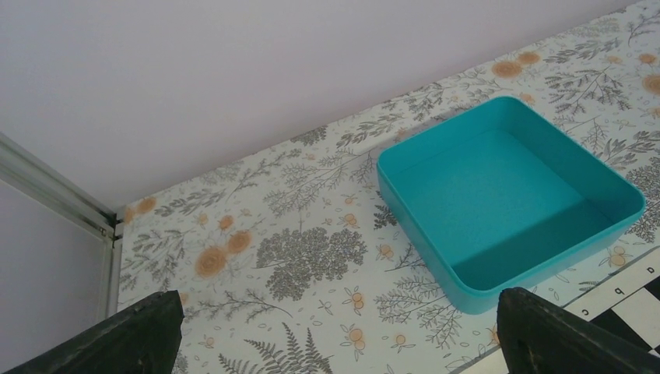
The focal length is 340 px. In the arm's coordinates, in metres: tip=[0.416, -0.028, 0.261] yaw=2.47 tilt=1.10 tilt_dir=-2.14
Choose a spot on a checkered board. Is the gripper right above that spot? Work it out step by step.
Checkered board: pixel (619, 305)
Going straight down, the gripper lands: below the image
Offset right in the image ≈ 0.204 m
Offset up in the image ≈ 0.066 m
Image right, in the arm's axes = (cos(yaw), sin(yaw)) = (cos(2.47), sin(2.47)) = (-0.783, 0.622)
Image up, in the arm's axes = (-sin(yaw), cos(yaw)) = (-0.622, -0.783)
Move = offset right × image right + offset up × image up = 0.204 × (-0.783, 0.622) + 0.066 × (-0.622, -0.783) = (-0.201, 0.075) m
Target = tip + move = (0.416, -0.028) + (-0.201, 0.075) = (0.215, 0.047) m
Length of the move = √((-0.201)² + 0.075²) = 0.215 m
Lined up (within 0.02 m)? 0.215 ≥ 0.02, so no
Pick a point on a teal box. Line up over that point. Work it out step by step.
Teal box: pixel (507, 202)
Going straight down, the gripper lands: below the image
Offset right in the image ≈ 0.144 m
Offset up in the image ≈ 0.182 m
Image right, in the arm's axes = (cos(yaw), sin(yaw)) = (cos(2.47), sin(2.47)) = (-0.783, 0.622)
Image up, in the arm's axes = (-sin(yaw), cos(yaw)) = (-0.622, -0.783)
Move = offset right × image right + offset up × image up = 0.144 × (-0.783, 0.622) + 0.182 × (-0.622, -0.783) = (-0.226, -0.053) m
Target = tip + move = (0.416, -0.028) + (-0.226, -0.053) = (0.190, -0.081) m
Length of the move = √((-0.226)² + (-0.053)²) = 0.232 m
Lined up to begin with (within 0.02 m)? 0.232 ≥ 0.02, so no
